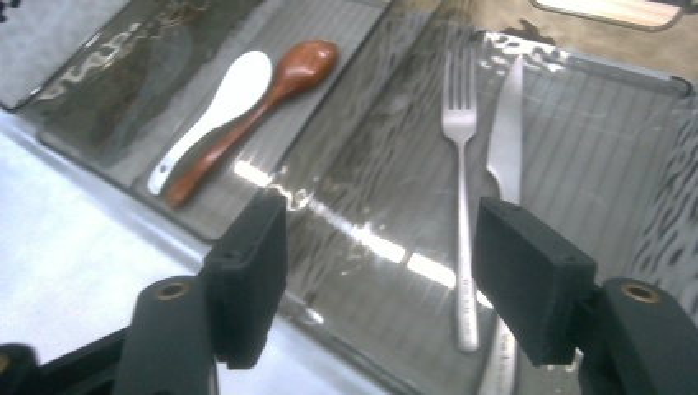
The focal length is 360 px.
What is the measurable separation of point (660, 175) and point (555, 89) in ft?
0.279

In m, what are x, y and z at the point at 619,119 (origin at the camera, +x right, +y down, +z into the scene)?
(0.181, -0.052, 0.236)

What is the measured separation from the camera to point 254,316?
0.240 ft

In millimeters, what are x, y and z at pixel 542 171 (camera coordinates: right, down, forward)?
(125, -17, 230)

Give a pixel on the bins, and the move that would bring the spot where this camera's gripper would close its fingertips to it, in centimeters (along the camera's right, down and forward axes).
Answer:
(577, 124), offset (14.5, -5.6, 12.8)

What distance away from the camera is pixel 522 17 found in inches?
10.38

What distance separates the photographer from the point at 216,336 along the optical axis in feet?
0.233

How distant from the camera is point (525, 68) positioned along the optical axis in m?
0.266

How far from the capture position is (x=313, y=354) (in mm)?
207

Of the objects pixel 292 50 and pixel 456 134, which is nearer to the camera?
pixel 456 134

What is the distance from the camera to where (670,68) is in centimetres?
23.6

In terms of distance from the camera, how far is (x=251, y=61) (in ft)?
0.922

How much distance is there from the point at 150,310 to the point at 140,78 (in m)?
0.319

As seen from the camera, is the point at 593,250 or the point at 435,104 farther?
the point at 435,104

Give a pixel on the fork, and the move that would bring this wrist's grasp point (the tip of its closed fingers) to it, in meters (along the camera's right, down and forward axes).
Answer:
(460,122), offset (0.069, -0.059, 0.138)

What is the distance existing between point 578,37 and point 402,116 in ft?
0.452

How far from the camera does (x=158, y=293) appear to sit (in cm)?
6.6

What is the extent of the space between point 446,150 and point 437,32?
0.334ft

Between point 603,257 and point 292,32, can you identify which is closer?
point 603,257
